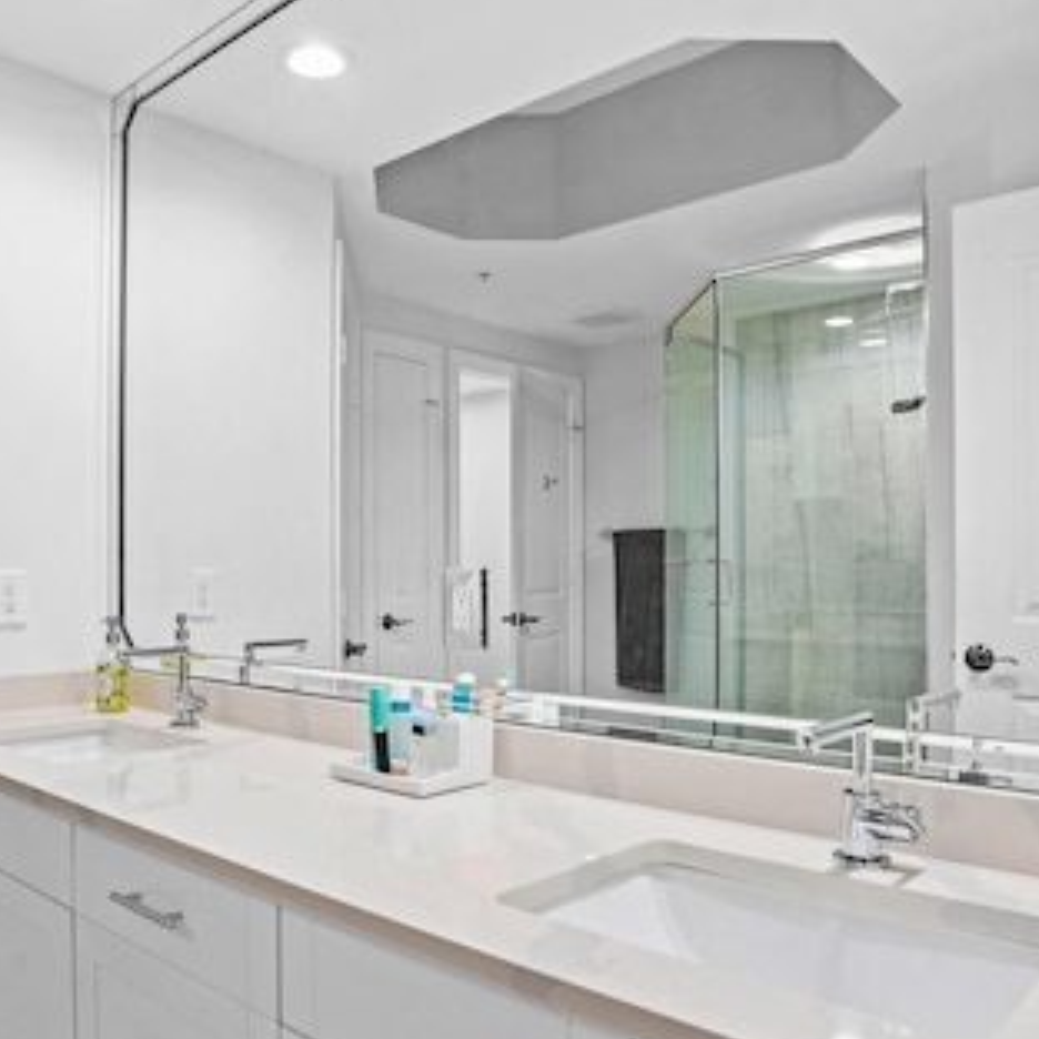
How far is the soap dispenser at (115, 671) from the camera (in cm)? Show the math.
Edges: (113, 616), (112, 714)
Actual size ≈ 22.4 cm
Size in the image = √((113 − 112)² + (714 − 616)²) = 98 px
Focal length ≈ 1040 px
Depth = focal length × actual size / size in the image = 1040 × 22.4 / 98 = 237.7 cm
